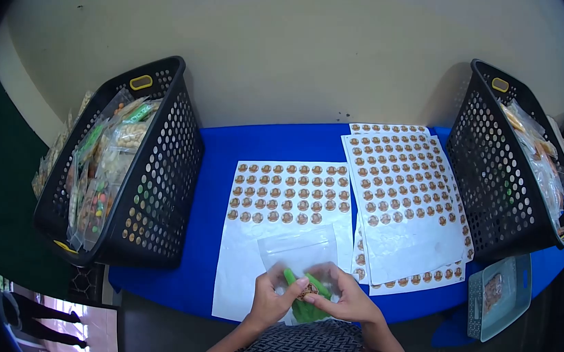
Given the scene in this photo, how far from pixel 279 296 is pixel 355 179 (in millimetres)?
432

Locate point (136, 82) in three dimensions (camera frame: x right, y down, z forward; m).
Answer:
(-0.484, -0.304, 0.519)

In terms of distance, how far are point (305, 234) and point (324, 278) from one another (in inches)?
2.89

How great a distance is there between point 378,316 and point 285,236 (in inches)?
7.36

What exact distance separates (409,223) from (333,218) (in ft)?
0.73

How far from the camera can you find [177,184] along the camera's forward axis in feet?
1.55

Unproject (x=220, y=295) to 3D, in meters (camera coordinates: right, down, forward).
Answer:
(-0.158, 0.308, 0.462)

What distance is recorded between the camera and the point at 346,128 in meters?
0.70

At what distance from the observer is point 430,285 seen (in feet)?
1.33

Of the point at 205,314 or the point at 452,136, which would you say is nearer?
the point at 205,314

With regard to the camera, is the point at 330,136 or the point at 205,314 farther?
the point at 330,136

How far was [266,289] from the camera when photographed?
255mm

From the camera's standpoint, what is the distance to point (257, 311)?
9.79 inches

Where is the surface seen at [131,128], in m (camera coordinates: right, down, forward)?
(-0.365, -0.112, 0.403)

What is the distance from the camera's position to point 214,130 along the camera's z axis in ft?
2.48

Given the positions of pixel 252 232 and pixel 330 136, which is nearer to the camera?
pixel 252 232

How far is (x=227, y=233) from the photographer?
55.2 centimetres

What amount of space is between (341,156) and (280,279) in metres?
0.47

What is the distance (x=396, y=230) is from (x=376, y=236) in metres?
0.06

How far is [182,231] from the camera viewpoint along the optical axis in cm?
52.1

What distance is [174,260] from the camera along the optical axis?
474mm
